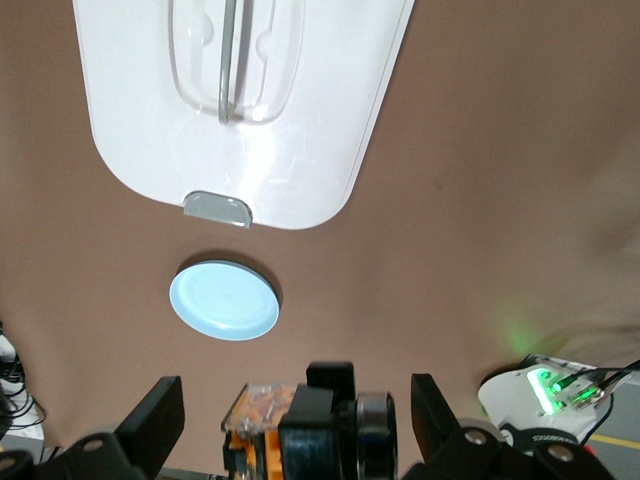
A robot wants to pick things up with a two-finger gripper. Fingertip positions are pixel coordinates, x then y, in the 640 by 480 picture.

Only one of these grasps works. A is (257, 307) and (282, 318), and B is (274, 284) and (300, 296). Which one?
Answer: A

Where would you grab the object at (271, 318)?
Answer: [[258, 309], [282, 317]]

